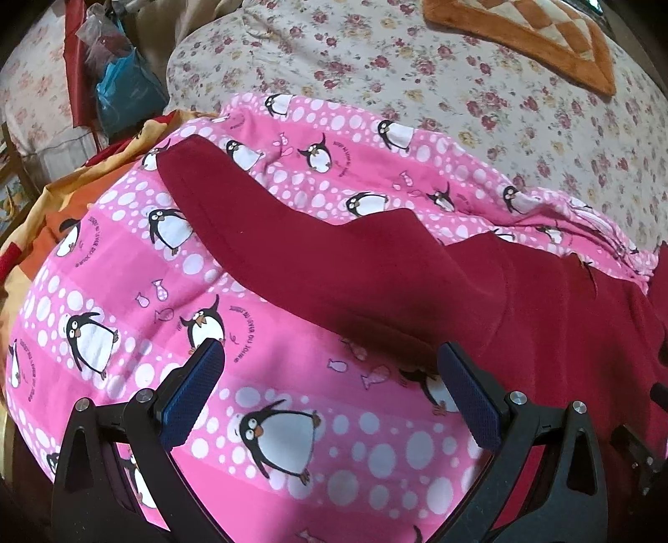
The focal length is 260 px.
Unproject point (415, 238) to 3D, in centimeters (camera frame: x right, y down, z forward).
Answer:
(7.2, -3.0, 20.8)

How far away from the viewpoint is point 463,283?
17.9 cm

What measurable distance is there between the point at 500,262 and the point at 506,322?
87 millimetres

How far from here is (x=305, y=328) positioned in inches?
7.56

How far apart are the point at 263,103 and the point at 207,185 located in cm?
19.7

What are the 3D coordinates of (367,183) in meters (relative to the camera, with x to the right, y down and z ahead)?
(0.051, -0.125, 0.338)

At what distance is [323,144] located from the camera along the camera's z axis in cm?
33.2

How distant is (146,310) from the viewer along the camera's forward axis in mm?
178

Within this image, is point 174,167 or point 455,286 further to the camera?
point 174,167

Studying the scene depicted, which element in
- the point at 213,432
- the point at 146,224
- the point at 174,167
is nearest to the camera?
the point at 213,432

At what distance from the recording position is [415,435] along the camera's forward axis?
0.433 feet

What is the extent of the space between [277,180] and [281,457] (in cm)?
29.9

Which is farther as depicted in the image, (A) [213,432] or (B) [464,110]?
(B) [464,110]

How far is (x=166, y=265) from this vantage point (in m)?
0.204

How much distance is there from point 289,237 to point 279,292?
0.240 ft

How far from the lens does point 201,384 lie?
84 millimetres

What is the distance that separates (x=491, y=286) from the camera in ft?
0.621

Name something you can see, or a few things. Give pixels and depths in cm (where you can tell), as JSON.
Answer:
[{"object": "orange checked mat", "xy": [542, 37]}, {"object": "pink cloth", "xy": [125, 292], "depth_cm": 16.9}]
